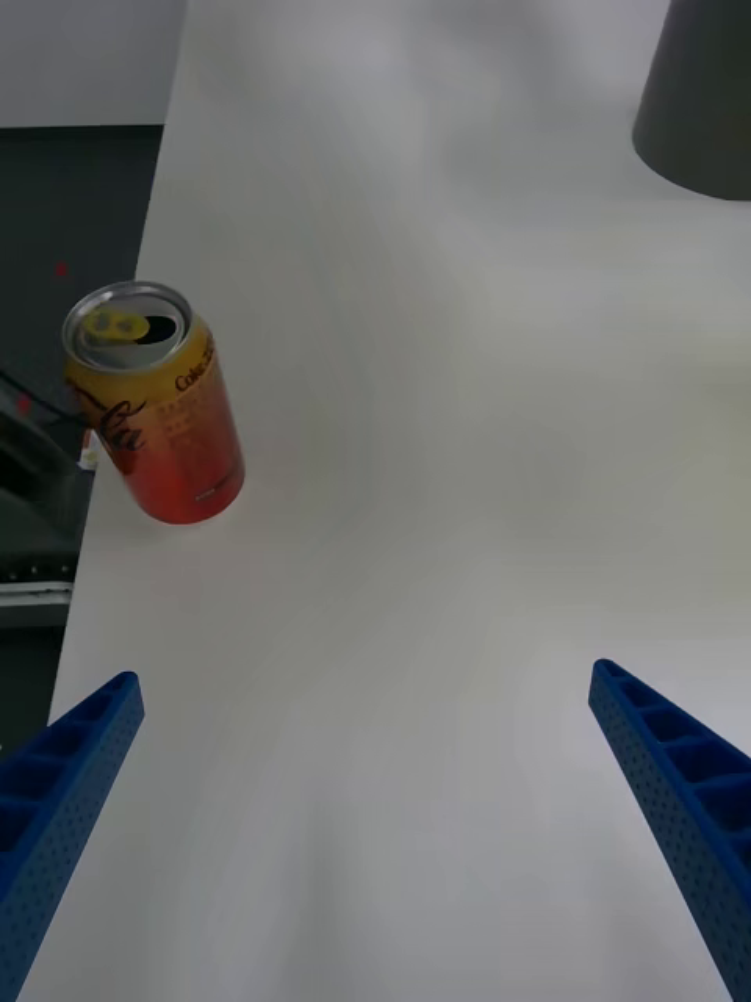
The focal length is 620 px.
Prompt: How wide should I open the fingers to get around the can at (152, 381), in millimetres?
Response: 61 millimetres

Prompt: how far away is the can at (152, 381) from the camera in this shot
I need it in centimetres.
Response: 24.9 centimetres

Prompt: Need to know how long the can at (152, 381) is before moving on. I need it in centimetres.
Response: 12.5 centimetres

